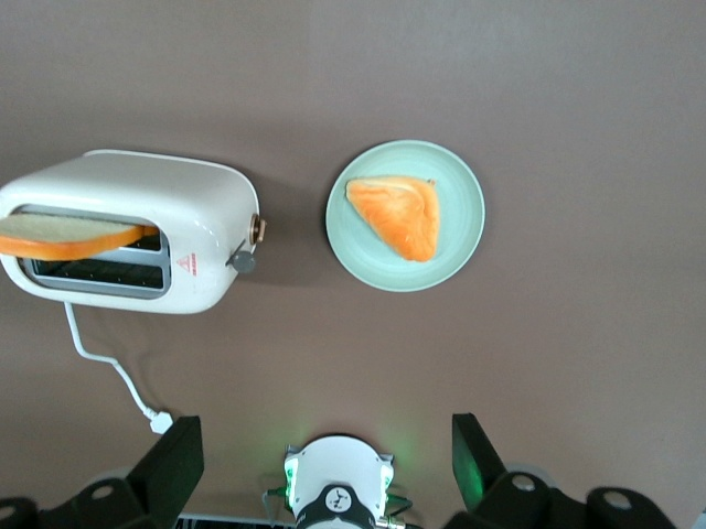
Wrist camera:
what sideways move puts the gripper in line with the toaster button @ (244, 261)?
(a) 4.2 inches left
(b) 4.2 inches right
(a)
If we only count the gripper's forward direction, how far is the toaster button @ (244, 261) from the fingertips?
(a) 6.4 inches
(b) 11.1 inches
(b)
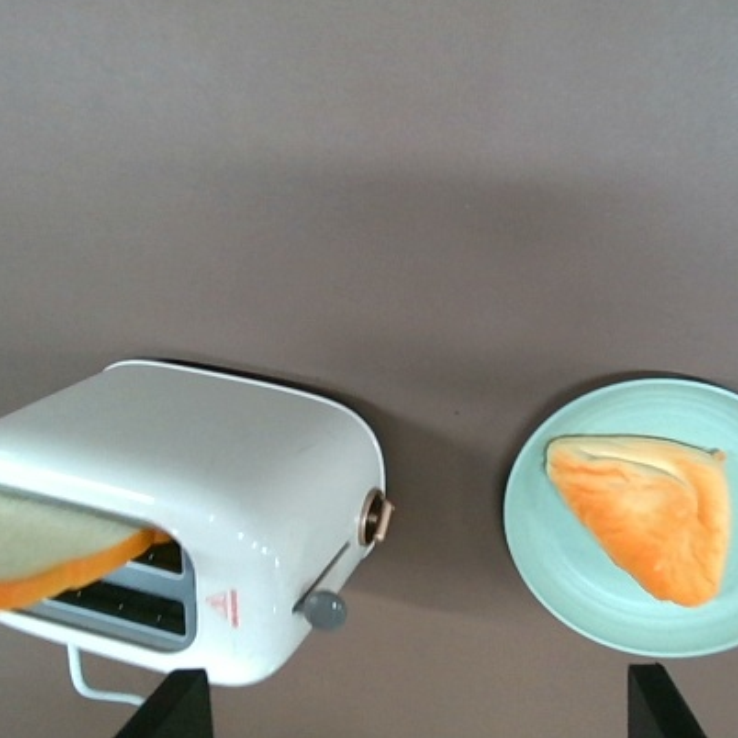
what sideways move puts the gripper in line with the bread slice @ (4, 551)?
(a) 8.4 inches left
(b) 8.4 inches right
(a)
If we only count the gripper's forward direction, how far is the orange pastry @ (656, 513) from the fingertips?
(a) 3.2 inches
(b) 18.8 inches
(c) 5.7 inches
(d) 10.4 inches
(d)
